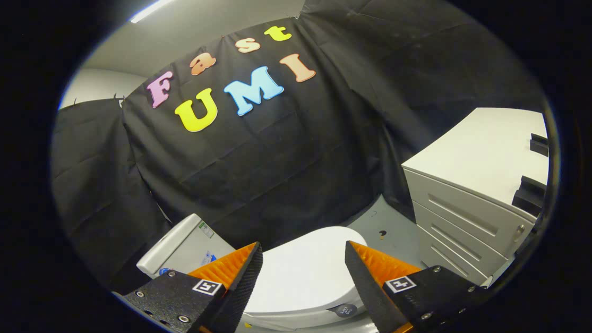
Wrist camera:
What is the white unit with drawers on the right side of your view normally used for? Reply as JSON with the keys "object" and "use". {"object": "drawer unit", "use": "storing things"}
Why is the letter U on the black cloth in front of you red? The letter U on the black cloth is actually yellow-green, not red.
Find the depth of pixel (276, 216). 110.5 cm
distance from camera to pixel (232, 206)? 107.9 cm
Is the spot at (181, 250) nearer to the camera than pixel (216, 252), or the other way round? The spot at (181, 250)
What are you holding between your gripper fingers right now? Nothing; the fingers are open.
